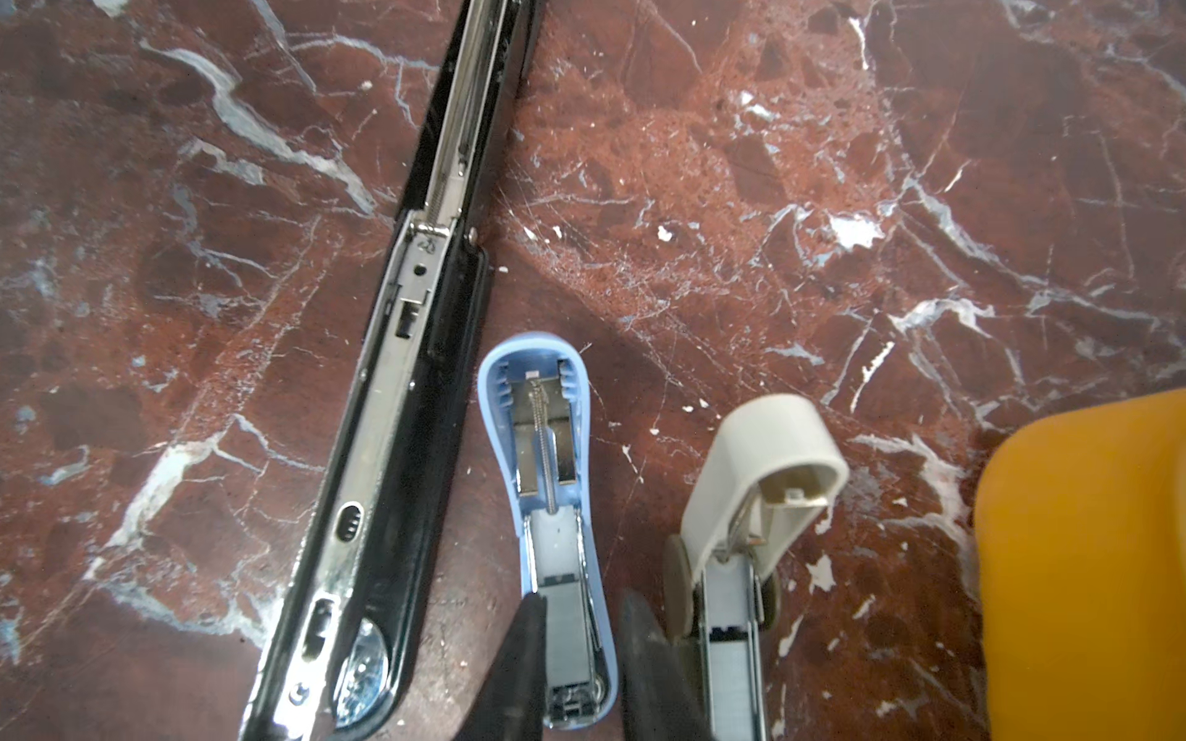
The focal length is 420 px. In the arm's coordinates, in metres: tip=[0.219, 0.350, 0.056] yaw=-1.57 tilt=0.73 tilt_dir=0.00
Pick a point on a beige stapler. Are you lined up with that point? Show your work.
Beige stapler: pixel (757, 462)
Where the gripper would land if it went straight down: (573, 587)
Gap right in the picture ≈ 0.036 m
Gap up in the picture ≈ 0.030 m
Picture right, in the arm's axes = (cos(yaw), sin(yaw)) = (cos(-1.57), sin(-1.57)) = (0.001, -1.000)
Picture up, in the arm's axes = (-sin(yaw), cos(yaw)) = (1.000, 0.001)
Move = gap right * picture right + gap up * picture up = 0.036 * (0.001, -1.000) + 0.030 * (1.000, 0.001) = (0.030, -0.036) m
New position = tip + move = (0.219, 0.350) + (0.030, -0.036) = (0.249, 0.314) m
Distance to move = sqrt(0.030^2 + (-0.036)^2) = 0.047 m
Lined up (within 0.02 m)? 0.047 >= 0.02, so no
